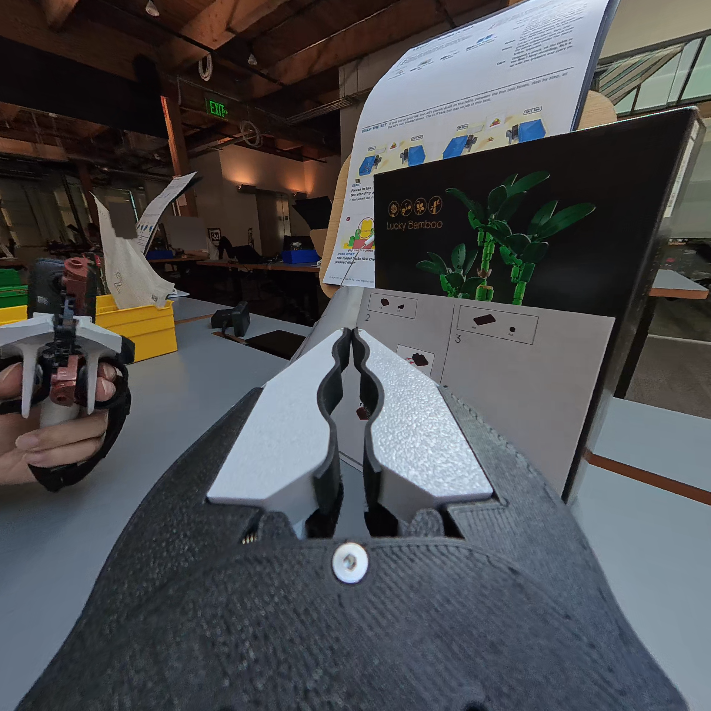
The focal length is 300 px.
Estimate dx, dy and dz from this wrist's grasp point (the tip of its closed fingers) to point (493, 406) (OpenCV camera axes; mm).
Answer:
(101, 50, 62)

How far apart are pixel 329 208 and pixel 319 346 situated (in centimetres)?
211.6

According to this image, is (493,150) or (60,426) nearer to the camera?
(493,150)

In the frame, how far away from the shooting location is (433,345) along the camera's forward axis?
0.805 ft

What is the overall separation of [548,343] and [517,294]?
3.6 cm

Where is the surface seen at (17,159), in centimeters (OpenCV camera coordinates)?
(-548.1, -318.3, 483.4)

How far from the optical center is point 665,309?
3566 millimetres

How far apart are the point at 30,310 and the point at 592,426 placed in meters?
0.447

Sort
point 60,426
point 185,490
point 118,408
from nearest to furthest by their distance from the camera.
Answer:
point 185,490 → point 60,426 → point 118,408

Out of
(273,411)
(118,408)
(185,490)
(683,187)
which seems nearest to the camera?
(185,490)

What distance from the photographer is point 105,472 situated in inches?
11.60

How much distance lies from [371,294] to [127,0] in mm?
5407

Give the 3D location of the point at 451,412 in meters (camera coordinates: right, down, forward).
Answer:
(0.028, 0.016, 0.086)

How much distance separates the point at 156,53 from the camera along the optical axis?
397.1cm

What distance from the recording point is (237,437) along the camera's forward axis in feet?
0.257

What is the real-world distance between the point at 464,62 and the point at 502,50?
4.5cm

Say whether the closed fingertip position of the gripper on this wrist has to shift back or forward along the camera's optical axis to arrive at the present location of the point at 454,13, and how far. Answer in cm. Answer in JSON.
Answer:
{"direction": "forward", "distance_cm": 312.9}

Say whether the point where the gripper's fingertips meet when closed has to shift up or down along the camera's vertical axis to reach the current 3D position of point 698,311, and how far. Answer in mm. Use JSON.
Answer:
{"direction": "up", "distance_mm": 491}

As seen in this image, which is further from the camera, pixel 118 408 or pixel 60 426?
pixel 118 408

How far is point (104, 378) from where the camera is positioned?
8.88 inches

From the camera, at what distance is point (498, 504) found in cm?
6.3

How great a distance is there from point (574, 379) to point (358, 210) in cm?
37.1

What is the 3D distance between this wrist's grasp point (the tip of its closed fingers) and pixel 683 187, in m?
0.187

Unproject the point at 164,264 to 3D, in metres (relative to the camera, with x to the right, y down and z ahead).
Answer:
(-2.694, -1.283, 4.210)

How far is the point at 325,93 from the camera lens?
4.893 meters

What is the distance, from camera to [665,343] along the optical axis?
2676mm

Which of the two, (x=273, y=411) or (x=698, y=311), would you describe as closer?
(x=273, y=411)
